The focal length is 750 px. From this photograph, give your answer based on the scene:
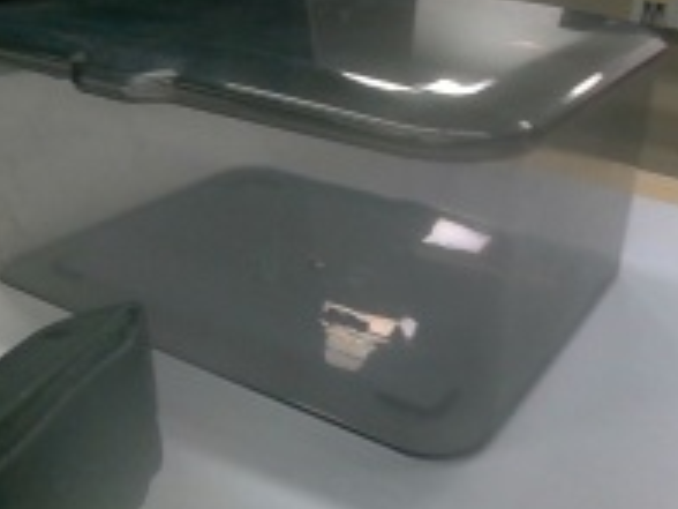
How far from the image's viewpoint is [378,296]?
205mm

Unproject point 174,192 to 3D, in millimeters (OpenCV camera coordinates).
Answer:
(-48, -19, 237)

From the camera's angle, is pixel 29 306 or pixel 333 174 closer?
pixel 333 174

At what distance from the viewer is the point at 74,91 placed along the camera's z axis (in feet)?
0.799

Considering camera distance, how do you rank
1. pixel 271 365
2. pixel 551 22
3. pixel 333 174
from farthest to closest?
pixel 551 22, pixel 271 365, pixel 333 174

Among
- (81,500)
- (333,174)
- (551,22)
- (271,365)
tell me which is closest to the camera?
(81,500)

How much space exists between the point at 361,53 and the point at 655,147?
137.6 centimetres

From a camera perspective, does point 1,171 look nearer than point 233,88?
No

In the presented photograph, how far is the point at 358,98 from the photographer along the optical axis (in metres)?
0.192

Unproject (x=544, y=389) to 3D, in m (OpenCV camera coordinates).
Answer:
(0.071, 0.046, 0.249)

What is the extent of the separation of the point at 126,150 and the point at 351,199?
8.3cm

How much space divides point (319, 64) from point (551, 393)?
13.1 cm

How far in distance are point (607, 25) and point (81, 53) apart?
181 millimetres

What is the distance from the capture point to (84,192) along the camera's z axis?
263 millimetres

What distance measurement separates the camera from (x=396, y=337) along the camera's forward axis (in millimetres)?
207

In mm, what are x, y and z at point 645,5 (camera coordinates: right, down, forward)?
(560, -457, 1319)

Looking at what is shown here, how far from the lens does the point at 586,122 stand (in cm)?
22.0

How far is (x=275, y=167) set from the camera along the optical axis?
207mm

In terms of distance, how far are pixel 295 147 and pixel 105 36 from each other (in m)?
0.087

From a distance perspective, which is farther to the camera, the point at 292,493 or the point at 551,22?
the point at 551,22

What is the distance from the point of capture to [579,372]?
0.257m

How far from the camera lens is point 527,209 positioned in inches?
7.81
